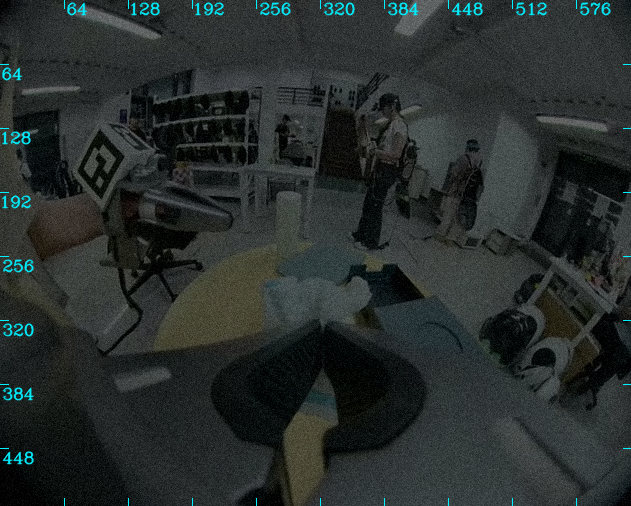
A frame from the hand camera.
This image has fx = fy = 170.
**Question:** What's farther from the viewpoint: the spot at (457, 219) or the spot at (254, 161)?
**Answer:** The spot at (254, 161), it's more distant.

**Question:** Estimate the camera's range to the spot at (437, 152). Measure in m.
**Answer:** Depth: 3.01 m.

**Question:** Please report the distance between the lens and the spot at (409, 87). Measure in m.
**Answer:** The depth is 2.65 m.

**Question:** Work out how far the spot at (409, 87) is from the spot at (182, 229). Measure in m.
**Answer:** It comes to 5.11 m.

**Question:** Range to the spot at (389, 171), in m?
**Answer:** 1.50 m.

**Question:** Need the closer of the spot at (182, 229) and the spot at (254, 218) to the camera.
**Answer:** Should be the spot at (182, 229).

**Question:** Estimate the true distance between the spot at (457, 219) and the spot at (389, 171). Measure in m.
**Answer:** I get 1.48 m.

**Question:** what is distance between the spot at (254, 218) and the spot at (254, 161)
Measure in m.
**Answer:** About 1.29 m.

